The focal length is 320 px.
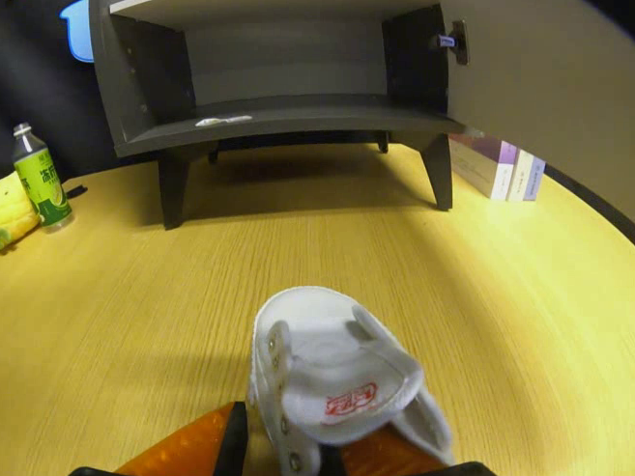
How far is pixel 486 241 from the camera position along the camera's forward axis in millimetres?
311

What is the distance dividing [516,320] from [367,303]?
125 mm

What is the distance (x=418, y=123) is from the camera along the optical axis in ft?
0.916

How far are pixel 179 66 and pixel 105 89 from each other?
22.5 cm

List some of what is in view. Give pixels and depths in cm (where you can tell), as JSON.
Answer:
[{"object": "white shoe", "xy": [331, 369]}, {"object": "open shoe cabinet", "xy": [274, 61], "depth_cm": 46.8}, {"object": "wooden floor", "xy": [119, 302], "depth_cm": 22.8}]

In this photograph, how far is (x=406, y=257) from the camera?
28.5cm

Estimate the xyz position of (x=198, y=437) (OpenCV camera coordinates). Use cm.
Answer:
(-4.3, 8.6, 9.0)

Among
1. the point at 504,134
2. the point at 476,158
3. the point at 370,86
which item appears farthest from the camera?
the point at 370,86

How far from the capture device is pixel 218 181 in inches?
18.65

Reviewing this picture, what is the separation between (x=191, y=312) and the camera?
0.221 m

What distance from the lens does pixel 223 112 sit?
34.7 centimetres

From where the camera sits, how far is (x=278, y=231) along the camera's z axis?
32.7 cm

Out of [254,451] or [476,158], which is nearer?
[254,451]

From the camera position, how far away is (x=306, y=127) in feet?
0.900

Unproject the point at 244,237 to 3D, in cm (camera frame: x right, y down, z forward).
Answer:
(-7.5, -0.2, 31.8)

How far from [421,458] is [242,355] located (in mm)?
138

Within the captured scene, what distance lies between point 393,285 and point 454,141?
0.367 metres

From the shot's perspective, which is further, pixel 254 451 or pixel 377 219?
pixel 377 219
